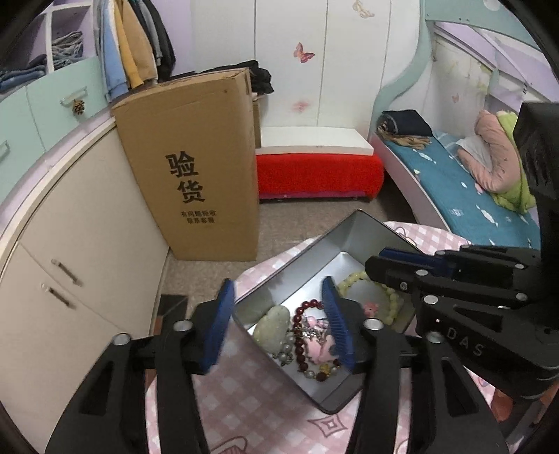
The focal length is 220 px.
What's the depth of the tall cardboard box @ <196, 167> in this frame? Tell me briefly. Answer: The camera is 68.6 centimetres from the tall cardboard box @ <196, 167>.
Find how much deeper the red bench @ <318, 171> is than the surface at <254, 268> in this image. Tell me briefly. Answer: Close to 91.5 centimetres.
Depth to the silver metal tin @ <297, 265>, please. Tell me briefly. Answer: I'd estimate 16.2 centimetres.
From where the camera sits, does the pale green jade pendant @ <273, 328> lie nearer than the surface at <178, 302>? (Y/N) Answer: Y
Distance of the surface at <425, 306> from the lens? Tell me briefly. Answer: 7.1 centimetres from the camera.
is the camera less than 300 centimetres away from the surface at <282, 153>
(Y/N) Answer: Y
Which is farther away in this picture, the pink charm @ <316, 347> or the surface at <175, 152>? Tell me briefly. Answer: Looks like the surface at <175, 152>.
